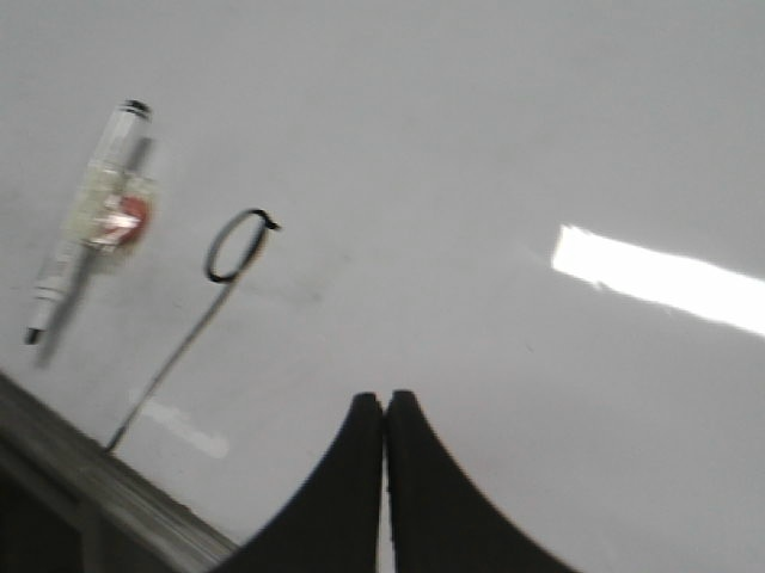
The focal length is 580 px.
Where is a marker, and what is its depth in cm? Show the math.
Location: (115, 152)
Endpoints: (26, 341), (139, 102)
Size in pixels = √((139 - 26)² + (341 - 102)²) = 264 px
True size ≈ 14.9 cm
Depth = focal length · true size / size in pixels = 580 · 14.9 / 264 = 32.7 cm
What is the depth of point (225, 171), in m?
0.32
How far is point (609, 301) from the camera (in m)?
0.23
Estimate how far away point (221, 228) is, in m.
0.30
